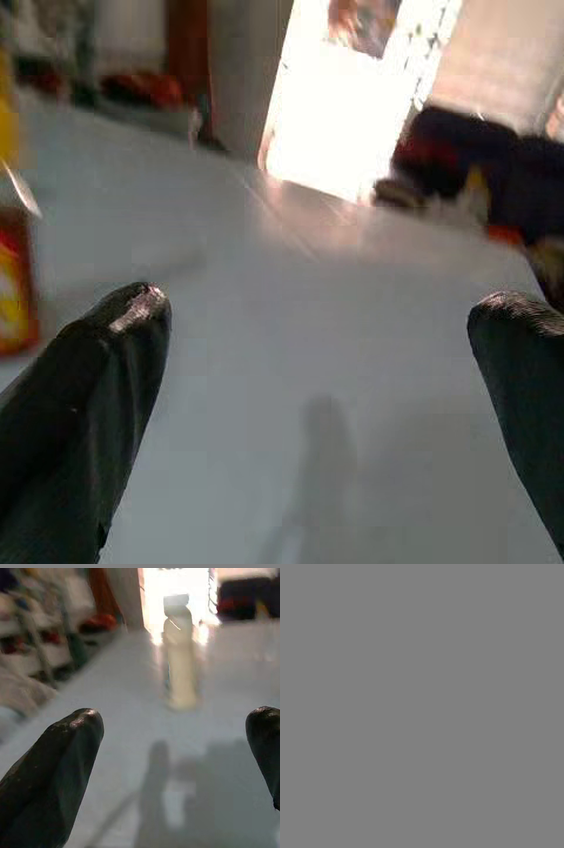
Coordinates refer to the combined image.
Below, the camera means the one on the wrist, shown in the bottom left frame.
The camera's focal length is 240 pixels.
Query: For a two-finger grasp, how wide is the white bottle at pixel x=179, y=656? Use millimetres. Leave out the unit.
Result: 33
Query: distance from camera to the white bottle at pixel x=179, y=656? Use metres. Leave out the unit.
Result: 0.283
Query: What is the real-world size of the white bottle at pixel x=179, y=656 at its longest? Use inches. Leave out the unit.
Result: 5.3
